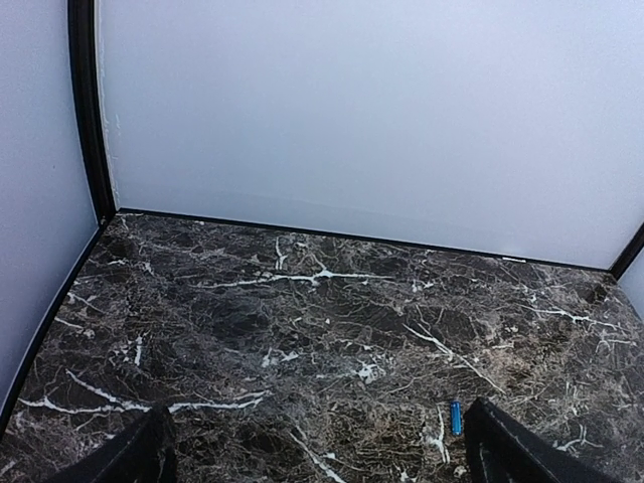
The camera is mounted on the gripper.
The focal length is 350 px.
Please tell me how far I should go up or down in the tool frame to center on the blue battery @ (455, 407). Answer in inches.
down 9.0 in
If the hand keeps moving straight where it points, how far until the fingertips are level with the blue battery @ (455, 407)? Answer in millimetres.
180 mm
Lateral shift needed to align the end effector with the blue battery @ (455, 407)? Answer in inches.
right 6.4 in
